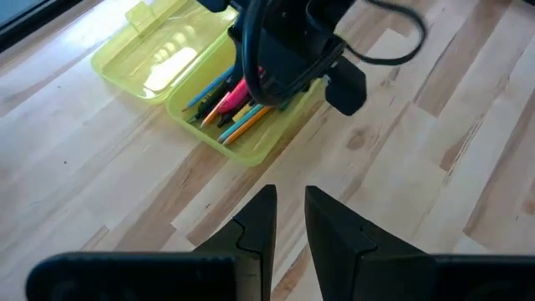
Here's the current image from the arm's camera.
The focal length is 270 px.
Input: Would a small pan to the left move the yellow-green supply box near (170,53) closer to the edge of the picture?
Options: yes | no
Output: no
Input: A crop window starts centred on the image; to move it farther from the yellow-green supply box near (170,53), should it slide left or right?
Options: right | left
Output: right
